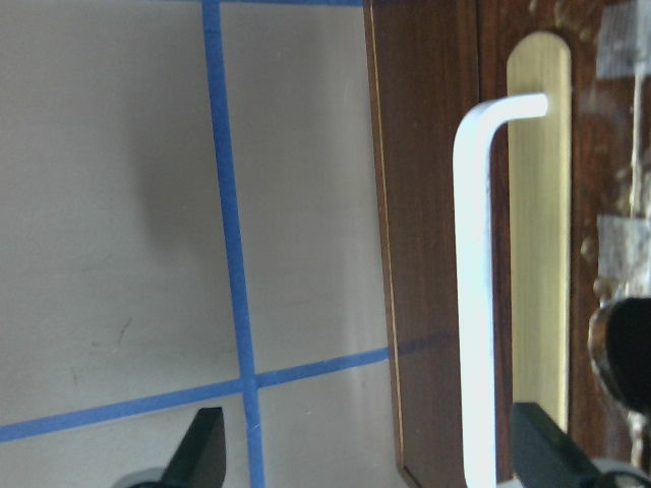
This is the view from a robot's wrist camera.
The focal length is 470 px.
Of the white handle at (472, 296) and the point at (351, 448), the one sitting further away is the point at (351, 448).
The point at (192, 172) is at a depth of 28.3 centimetres.
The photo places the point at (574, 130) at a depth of 15.9 centimetres.
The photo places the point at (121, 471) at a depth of 29.8 centimetres.
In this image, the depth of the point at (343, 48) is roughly 30.1 centimetres.
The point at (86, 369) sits 28.2 centimetres from the camera.
